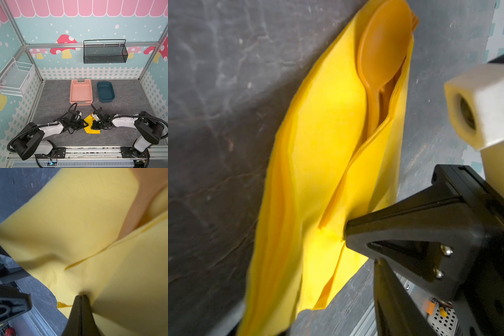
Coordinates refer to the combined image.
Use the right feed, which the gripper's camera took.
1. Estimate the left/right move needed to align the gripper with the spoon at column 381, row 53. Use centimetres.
3.1 centimetres right
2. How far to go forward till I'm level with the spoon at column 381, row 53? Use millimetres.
Approx. 68 millimetres
